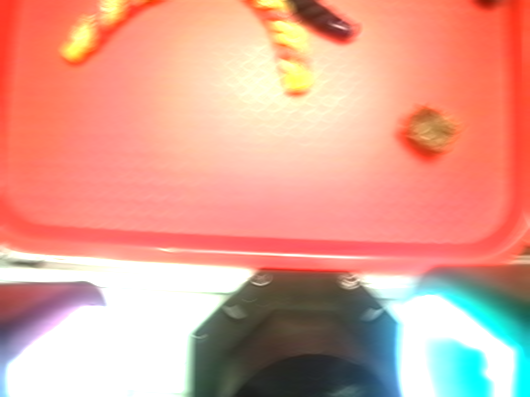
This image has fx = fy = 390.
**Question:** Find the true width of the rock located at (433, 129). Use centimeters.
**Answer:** 3.4

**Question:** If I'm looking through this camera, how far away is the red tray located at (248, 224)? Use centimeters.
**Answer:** 28.1

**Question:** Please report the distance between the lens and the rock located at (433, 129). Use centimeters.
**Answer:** 26.4

